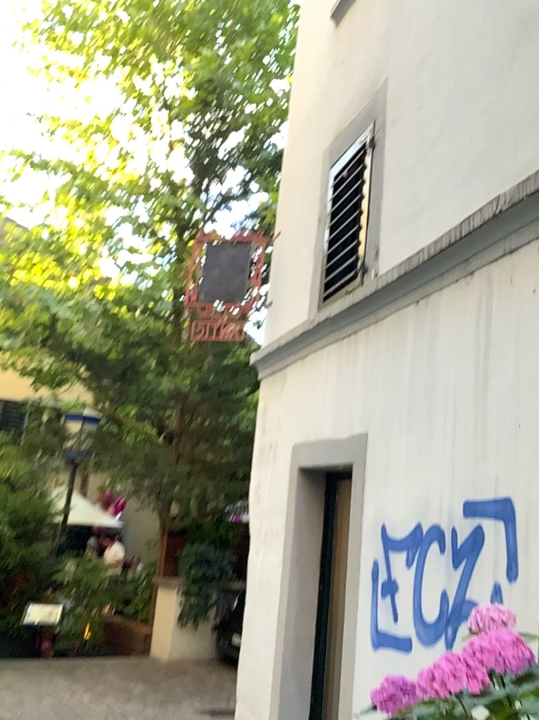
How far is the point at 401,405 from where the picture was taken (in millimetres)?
4014

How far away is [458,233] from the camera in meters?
3.39

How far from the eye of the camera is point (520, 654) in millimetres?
1614

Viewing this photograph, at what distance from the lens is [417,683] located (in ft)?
5.00

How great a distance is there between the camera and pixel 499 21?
11.4 ft

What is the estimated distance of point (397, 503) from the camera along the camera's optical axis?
12.9 feet

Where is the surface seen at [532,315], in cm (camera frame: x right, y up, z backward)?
(91, 15, -298)

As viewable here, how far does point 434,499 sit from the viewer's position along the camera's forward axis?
3.55 m

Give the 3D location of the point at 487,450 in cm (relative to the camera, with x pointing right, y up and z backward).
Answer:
(79, -33, -316)

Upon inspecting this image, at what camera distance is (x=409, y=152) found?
171 inches

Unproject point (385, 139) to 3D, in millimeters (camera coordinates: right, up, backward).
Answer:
(654, 1238, -4831)

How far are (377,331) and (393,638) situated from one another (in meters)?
1.47

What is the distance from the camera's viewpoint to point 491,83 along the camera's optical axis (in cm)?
348
